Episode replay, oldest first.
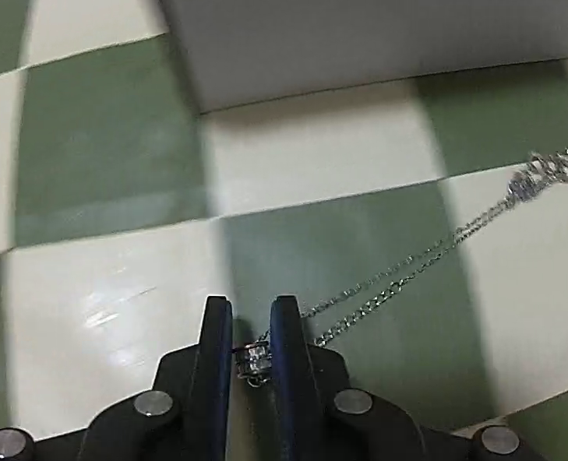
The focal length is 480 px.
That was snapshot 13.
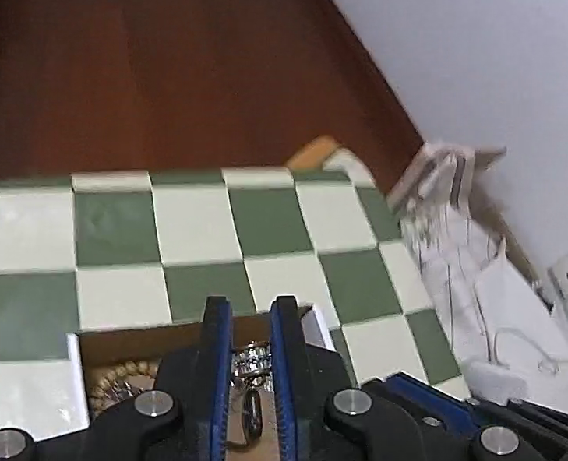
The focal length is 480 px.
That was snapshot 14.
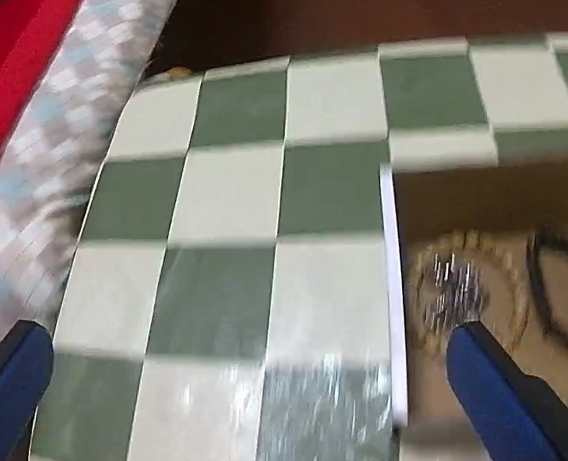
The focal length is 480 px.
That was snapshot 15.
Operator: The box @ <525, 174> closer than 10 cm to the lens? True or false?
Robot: false
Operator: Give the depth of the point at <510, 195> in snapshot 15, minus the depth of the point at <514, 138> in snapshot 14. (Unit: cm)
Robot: -74.0 cm
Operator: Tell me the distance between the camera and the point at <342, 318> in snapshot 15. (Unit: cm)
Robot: 27.0 cm
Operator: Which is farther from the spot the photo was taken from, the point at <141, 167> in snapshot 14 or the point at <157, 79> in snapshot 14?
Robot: the point at <157, 79> in snapshot 14
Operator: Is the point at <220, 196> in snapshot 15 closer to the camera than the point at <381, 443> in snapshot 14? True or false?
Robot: false
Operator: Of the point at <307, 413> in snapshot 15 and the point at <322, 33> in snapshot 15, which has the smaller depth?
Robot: the point at <307, 413> in snapshot 15
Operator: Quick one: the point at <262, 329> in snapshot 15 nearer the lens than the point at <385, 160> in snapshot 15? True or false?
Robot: true
